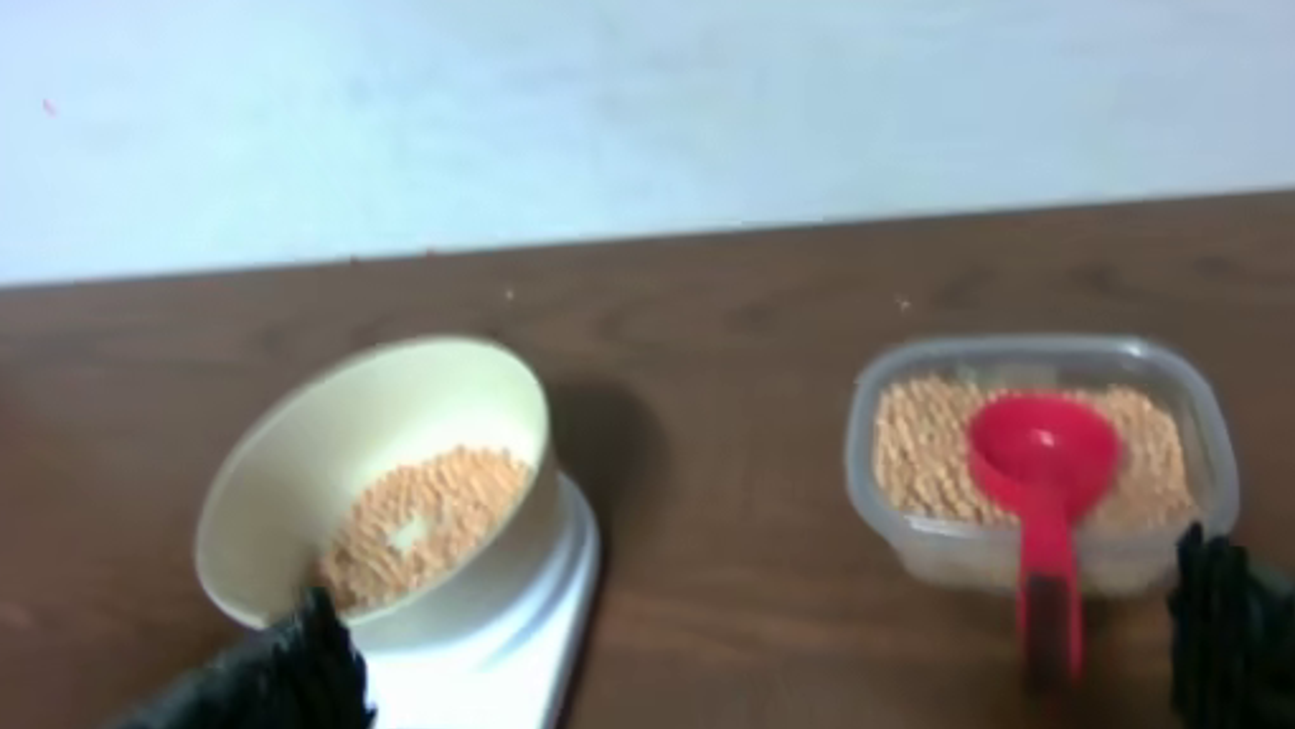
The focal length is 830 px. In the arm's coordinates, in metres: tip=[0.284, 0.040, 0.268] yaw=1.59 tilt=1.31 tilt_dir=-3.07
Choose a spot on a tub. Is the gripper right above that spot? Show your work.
Tub: at (966, 555)
Where the gripper would land: below the picture
Error right in the picture ~ 0.061 m
Error up in the picture ~ 0.161 m
Picture right, in the arm's axes = (cos(yaw), sin(yaw)) = (cos(1.59), sin(1.59)) = (-0.019, 1.000)
Picture up, in the arm's axes = (-sin(yaw), cos(yaw)) = (-1.000, -0.019)
Move = error right * picture right + error up * picture up = 0.061 * (-0.019, 1.000) + 0.161 * (-1.000, -0.019) = (-0.162, 0.058) m
Target = tip + move = (0.284, 0.040) + (-0.162, 0.058) = (0.122, 0.098) m
Distance to move = sqrt((-0.162)**2 + 0.058**2) = 0.172 m
Lined up (within 0.02 m)? 0.172 >= 0.02, so no
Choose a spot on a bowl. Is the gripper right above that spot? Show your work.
Bowl: at (311, 468)
Where the gripper would land: below the picture
Error right in the picture ~ -0.259 m
Error up in the picture ~ 0.237 m
Picture right, in the arm's axes = (cos(yaw), sin(yaw)) = (cos(1.59), sin(1.59)) = (-0.019, 1.000)
Picture up, in the arm's axes = (-sin(yaw), cos(yaw)) = (-1.000, -0.019)
Move = error right * picture right + error up * picture up = -0.259 * (-0.019, 1.000) + 0.237 * (-1.000, -0.019) = (-0.232, -0.264) m
Target = tip + move = (0.284, 0.040) + (-0.232, -0.264) = (0.052, -0.224) m
Distance to move = sqrt((-0.232)**2 + (-0.264)**2) = 0.351 m
Lined up (within 0.02 m)? 0.351 >= 0.02, so no
